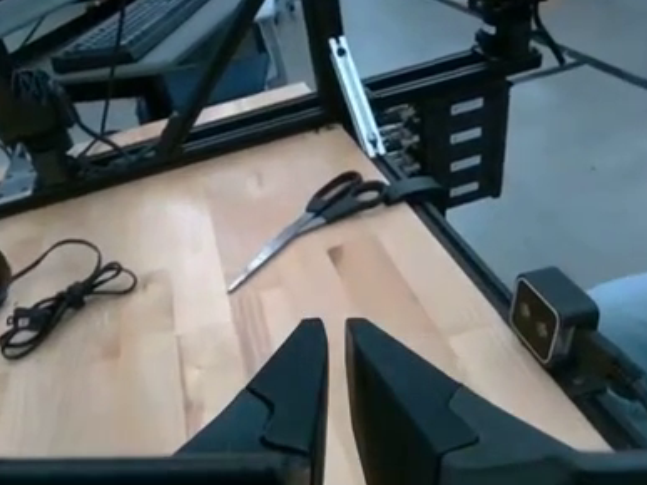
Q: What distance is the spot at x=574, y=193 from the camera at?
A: Depth: 197.7 centimeters.
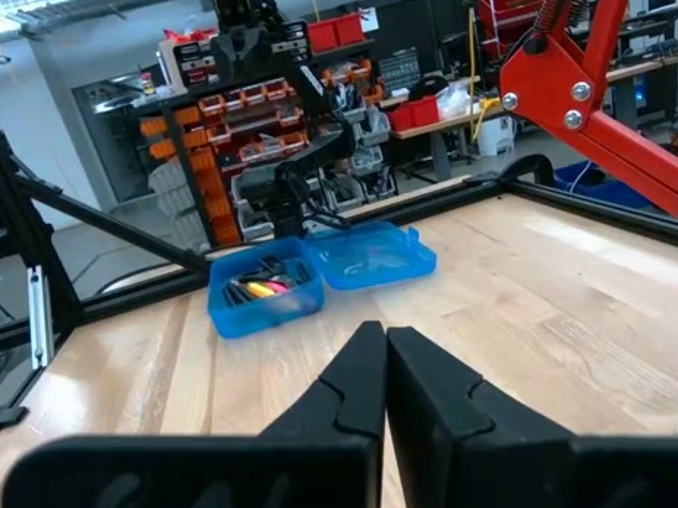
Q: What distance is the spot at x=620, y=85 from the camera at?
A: Depth: 284.7 centimeters.
